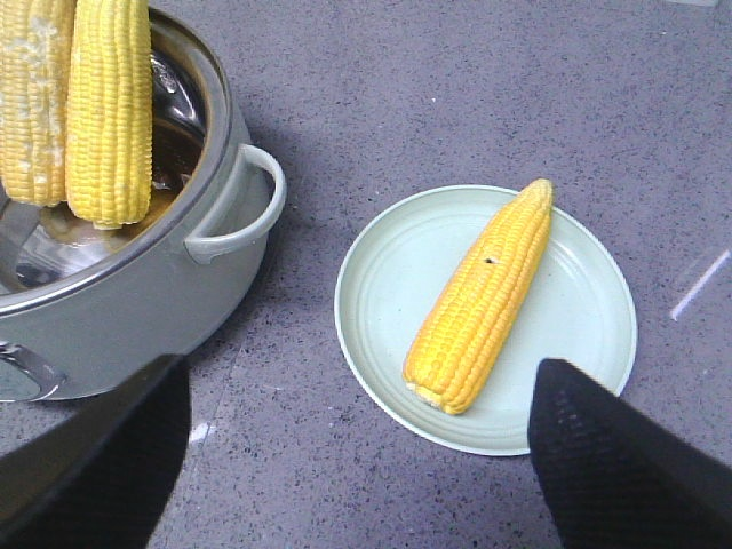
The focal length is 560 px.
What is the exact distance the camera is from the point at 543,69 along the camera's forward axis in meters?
0.539

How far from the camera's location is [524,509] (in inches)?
13.31

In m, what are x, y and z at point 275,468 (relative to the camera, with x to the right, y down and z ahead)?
(-0.057, 0.131, 0.352)

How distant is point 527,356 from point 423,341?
0.081 m

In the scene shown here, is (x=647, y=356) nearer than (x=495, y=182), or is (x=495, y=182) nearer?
(x=647, y=356)

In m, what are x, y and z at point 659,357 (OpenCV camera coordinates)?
(0.195, 0.068, 0.387)

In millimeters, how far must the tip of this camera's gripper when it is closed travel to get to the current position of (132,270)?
200

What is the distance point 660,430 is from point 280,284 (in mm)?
347

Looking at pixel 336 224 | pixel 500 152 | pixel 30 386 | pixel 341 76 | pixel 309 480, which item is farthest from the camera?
pixel 341 76

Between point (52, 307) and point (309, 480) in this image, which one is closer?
point (52, 307)

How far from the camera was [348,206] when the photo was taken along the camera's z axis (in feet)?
1.501

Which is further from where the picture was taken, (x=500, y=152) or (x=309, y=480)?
(x=500, y=152)

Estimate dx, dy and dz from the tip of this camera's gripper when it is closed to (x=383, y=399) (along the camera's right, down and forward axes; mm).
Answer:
(9, 58, 228)

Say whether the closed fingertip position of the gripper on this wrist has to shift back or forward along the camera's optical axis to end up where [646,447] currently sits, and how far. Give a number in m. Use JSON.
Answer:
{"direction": "back", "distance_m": 0.035}

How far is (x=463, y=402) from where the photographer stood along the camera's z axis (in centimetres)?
33.6

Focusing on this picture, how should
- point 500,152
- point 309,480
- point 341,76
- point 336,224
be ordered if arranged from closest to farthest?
point 309,480, point 336,224, point 500,152, point 341,76

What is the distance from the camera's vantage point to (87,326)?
291 mm

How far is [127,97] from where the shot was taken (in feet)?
1.129

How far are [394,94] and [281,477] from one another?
342 mm

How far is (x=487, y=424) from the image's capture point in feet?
1.157

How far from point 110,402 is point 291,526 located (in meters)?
0.276

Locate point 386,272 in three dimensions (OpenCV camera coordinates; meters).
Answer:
(0.013, 0.012, 0.412)

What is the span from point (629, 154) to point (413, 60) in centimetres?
21.5

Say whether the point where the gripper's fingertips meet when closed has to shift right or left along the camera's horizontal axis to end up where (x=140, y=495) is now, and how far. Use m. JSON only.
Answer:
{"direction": "left", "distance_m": 0.039}

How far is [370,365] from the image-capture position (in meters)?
0.368

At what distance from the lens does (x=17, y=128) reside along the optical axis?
13.77 inches

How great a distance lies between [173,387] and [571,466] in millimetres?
75
